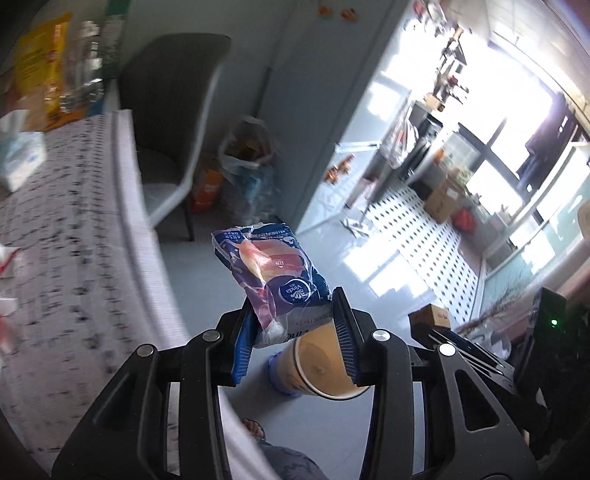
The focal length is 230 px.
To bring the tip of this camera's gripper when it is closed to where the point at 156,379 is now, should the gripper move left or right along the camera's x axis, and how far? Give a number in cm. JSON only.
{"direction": "left", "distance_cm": 4.6}

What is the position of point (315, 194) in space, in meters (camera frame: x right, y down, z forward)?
(0.100, -0.198, 1.063)

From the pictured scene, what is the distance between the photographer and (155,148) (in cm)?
68.2

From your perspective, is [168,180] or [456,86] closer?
[168,180]

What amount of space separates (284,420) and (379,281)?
0.935m

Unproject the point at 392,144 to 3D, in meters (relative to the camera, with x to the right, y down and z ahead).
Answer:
(0.616, -0.581, 1.252)

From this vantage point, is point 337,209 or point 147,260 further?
point 337,209

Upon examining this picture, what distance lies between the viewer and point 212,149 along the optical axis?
1096 millimetres

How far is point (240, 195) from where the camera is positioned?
105.0cm

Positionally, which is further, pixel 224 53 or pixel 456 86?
pixel 456 86

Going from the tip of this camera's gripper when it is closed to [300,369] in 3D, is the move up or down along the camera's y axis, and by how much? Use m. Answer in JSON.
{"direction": "down", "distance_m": 0.262}

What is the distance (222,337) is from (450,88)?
10.140ft

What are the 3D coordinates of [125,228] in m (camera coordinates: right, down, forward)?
(-0.168, -0.008, 0.180)

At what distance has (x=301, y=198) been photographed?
1.109 meters

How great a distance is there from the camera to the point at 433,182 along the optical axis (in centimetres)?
239.6

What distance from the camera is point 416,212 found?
2.037m

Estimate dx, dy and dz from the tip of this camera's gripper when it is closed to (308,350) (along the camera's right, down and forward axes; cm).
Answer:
(4.7, 34.9, 56.5)

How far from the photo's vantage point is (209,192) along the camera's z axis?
3.532 ft

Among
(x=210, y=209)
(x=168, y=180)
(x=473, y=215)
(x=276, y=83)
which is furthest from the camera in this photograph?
(x=473, y=215)

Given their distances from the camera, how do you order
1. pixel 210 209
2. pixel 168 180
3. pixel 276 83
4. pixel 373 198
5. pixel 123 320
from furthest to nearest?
1. pixel 373 198
2. pixel 210 209
3. pixel 276 83
4. pixel 168 180
5. pixel 123 320

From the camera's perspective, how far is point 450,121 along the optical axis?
1.711 metres

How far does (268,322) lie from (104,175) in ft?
0.922

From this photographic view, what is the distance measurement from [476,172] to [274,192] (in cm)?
259.1

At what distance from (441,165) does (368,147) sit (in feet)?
6.270

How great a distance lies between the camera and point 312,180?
102.0cm

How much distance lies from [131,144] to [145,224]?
18.4 cm

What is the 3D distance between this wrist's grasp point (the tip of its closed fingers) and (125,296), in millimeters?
138
